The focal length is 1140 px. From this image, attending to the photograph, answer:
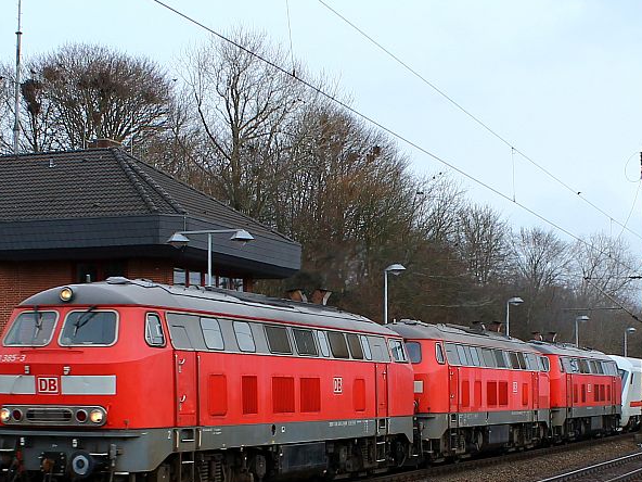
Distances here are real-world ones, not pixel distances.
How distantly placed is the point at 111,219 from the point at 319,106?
21.2m

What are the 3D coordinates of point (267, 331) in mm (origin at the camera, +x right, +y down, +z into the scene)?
(-883, 1493, 18815)

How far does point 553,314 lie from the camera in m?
73.8

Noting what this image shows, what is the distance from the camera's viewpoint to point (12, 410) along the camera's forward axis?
1573 cm

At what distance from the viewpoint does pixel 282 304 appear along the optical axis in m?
20.2

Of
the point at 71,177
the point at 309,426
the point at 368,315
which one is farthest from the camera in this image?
the point at 368,315

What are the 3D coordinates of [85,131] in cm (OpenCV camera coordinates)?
(-1111, -512, 5448)

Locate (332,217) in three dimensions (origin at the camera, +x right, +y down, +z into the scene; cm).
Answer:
(50, -101, 4983)

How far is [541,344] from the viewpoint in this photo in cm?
3680

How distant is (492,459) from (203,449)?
49.2 feet

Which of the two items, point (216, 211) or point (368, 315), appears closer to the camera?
point (216, 211)

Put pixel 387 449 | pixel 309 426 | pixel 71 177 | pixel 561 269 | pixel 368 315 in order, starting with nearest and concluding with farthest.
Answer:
pixel 309 426
pixel 387 449
pixel 71 177
pixel 368 315
pixel 561 269

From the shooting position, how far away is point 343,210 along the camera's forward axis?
163 feet

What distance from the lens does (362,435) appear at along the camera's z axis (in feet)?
74.2

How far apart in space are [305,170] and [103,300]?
3448cm

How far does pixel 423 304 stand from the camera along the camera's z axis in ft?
179

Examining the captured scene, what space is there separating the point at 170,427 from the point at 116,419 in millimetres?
988

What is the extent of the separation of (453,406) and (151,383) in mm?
13714

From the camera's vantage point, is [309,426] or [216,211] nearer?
[309,426]

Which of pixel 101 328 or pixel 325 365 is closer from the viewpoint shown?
pixel 101 328

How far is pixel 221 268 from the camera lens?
36468mm

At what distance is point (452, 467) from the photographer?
2716 cm

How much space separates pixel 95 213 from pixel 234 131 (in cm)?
1825
